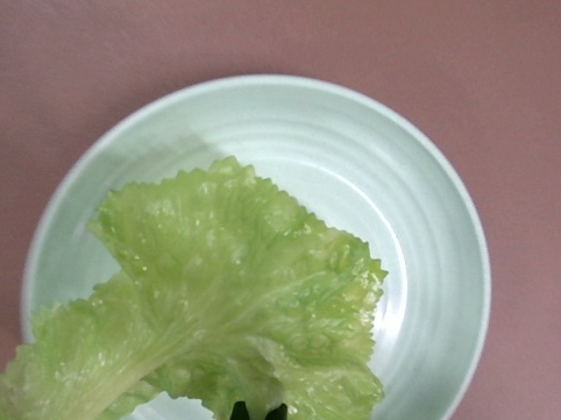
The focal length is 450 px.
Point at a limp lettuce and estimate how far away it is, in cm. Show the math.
Position in the image: (239, 299)
Edge pixels: (20, 346), (378, 297)
Size in pixels = sqrt((378 - 20)**2 + (346 - 297)**2) = 361 px
True size ~ 12.2 cm
Distance = focal length * true size / size in pixels = 450 * 12.2 / 361 = 15.2 cm
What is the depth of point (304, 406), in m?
0.15
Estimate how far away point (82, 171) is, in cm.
16.3
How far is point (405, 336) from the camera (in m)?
0.22
